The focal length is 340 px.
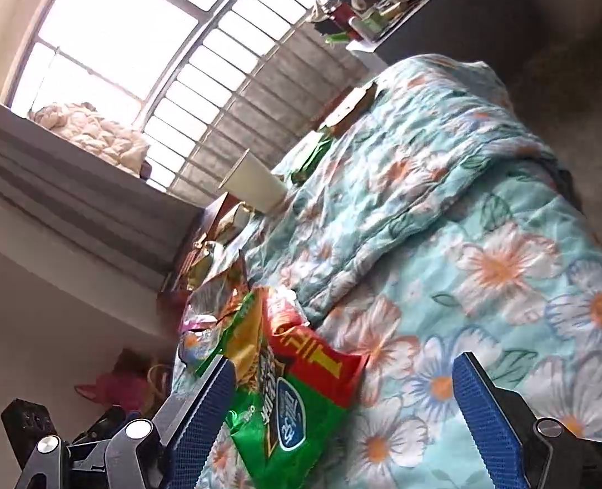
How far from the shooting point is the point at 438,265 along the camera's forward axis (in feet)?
0.690

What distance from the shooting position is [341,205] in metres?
0.335

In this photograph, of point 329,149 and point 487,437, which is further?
point 329,149

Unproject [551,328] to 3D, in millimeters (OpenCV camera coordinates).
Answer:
(122, 40, 131)

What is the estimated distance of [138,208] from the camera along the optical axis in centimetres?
144.1

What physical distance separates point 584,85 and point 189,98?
2.165 m

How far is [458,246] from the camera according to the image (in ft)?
0.673

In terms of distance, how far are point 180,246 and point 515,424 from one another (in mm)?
1580

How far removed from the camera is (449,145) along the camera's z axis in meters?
0.254

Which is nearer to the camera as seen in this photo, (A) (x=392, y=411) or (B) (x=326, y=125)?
(A) (x=392, y=411)

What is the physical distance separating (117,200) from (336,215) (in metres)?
1.387

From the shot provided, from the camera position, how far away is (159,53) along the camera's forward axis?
1.969m

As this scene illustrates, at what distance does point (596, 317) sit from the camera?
0.117 metres

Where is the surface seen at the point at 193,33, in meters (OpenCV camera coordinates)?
(-0.754, -1.397, 1.877)

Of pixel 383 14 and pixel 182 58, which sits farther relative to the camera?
pixel 182 58

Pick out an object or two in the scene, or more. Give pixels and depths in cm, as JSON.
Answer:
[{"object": "green bag", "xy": [287, 408], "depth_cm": 22.8}, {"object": "quilt", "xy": [503, 241], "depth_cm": 17.9}]

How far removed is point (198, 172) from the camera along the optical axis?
2.390m

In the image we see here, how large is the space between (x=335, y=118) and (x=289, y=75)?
6.022 feet
